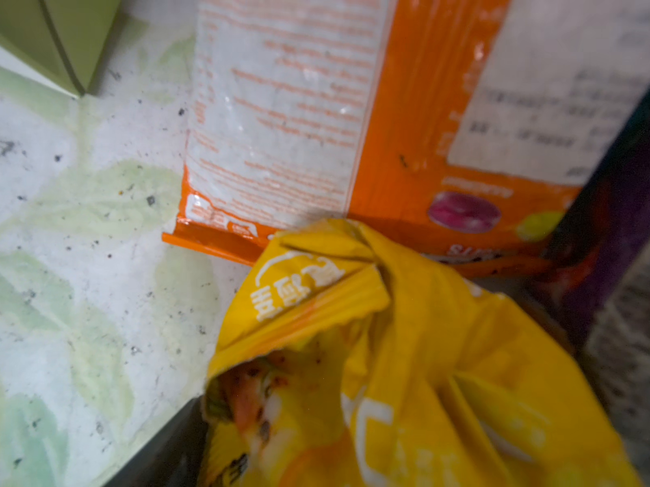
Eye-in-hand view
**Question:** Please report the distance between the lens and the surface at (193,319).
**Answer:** 105 mm, roughly.

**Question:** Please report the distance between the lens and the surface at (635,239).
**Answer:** 65 mm, roughly.

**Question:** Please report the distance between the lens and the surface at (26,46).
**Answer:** 72 mm, roughly.

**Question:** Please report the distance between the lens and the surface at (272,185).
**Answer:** 78 mm, roughly.

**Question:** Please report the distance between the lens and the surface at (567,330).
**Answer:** 77 mm, roughly.

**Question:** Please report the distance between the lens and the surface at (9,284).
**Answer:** 96 mm, roughly.

